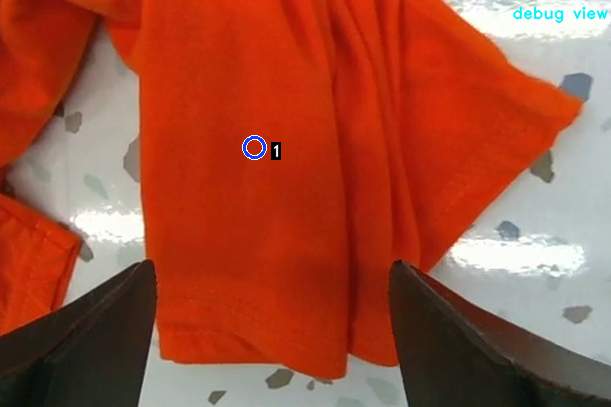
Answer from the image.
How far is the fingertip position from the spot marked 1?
Something like 5.8 cm.
